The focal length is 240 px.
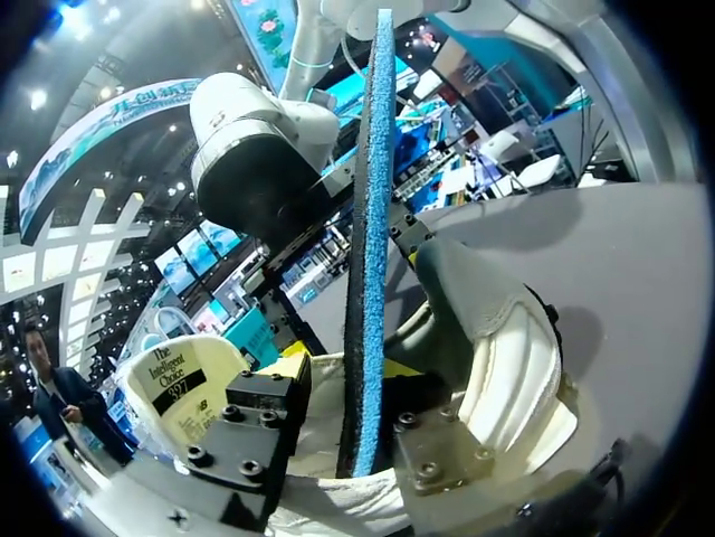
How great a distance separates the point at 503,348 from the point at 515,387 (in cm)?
1.6

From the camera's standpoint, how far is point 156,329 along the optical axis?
4026mm

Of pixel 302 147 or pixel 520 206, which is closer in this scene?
pixel 302 147

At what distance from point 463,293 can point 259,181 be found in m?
0.119

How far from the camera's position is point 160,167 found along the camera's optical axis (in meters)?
3.715

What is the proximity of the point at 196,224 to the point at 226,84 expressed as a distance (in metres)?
6.789

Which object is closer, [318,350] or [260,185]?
[260,185]

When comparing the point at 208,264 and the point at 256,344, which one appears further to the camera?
the point at 208,264

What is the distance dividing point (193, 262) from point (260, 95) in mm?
6773

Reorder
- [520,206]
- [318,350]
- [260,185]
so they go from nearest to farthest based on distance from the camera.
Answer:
[260,185] → [318,350] → [520,206]

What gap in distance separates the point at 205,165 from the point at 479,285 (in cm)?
13.8

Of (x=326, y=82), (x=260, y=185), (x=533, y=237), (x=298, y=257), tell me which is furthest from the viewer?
(x=326, y=82)

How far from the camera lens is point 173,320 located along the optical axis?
4.478 m

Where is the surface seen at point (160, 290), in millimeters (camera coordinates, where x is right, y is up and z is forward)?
(-5456, -646, 5185)

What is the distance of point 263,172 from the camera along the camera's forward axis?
12.0 cm

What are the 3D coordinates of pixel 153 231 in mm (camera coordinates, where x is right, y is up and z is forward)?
(-5635, 1057, 5004)

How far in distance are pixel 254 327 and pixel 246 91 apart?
510mm

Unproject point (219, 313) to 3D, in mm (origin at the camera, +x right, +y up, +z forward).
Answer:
(-3283, -1157, 5250)

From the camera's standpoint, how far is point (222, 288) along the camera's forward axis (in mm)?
5496

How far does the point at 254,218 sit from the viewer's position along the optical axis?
14.6 cm

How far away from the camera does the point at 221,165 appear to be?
0.101 metres

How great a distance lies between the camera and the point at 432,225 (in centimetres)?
59.2

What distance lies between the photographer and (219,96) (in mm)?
173
